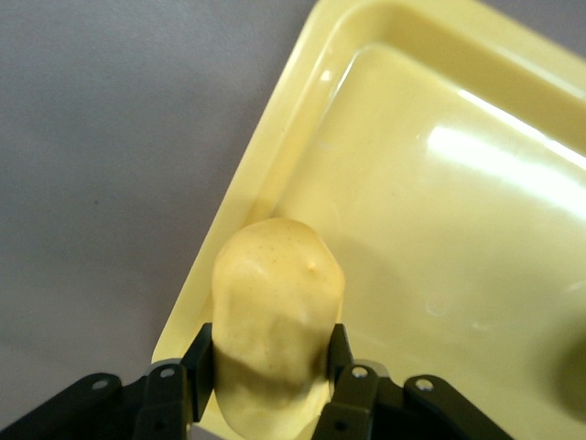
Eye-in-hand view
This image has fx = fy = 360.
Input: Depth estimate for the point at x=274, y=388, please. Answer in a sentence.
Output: The camera is 5.4 inches from the point at x=274, y=388.
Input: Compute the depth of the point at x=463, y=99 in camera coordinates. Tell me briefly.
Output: 7.2 inches.
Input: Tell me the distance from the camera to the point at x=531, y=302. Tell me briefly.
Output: Roughly 8.0 inches.
